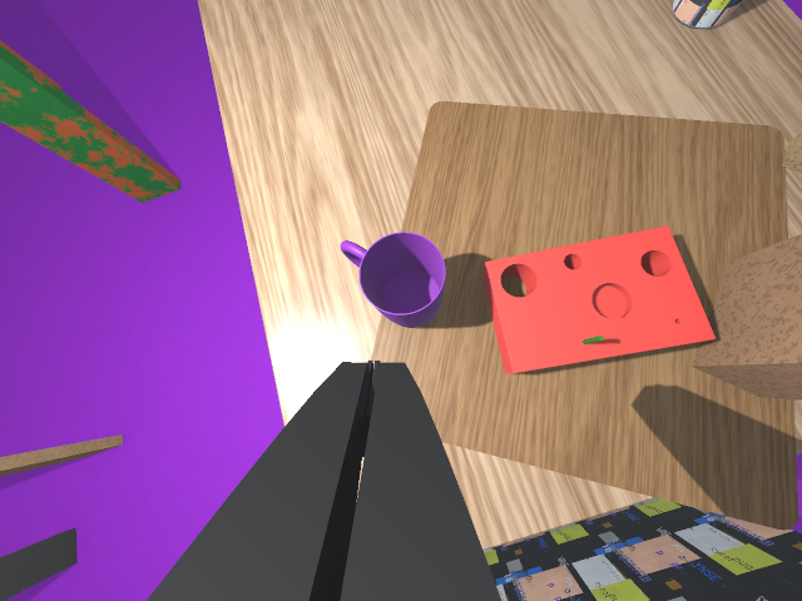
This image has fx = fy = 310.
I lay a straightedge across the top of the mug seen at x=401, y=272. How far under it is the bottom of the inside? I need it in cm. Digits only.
8.9
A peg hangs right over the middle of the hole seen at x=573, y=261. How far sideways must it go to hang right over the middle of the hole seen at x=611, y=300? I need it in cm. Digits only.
4.9
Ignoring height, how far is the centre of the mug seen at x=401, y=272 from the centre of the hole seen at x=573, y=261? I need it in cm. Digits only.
16.0
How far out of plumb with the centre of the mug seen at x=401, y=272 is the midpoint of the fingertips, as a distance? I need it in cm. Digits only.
8.5
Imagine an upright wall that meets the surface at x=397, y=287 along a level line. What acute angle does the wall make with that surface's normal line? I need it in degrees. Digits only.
0
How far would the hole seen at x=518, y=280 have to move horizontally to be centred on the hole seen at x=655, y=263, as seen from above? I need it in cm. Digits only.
12.4
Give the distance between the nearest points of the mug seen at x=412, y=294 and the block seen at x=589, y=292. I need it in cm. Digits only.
4.5
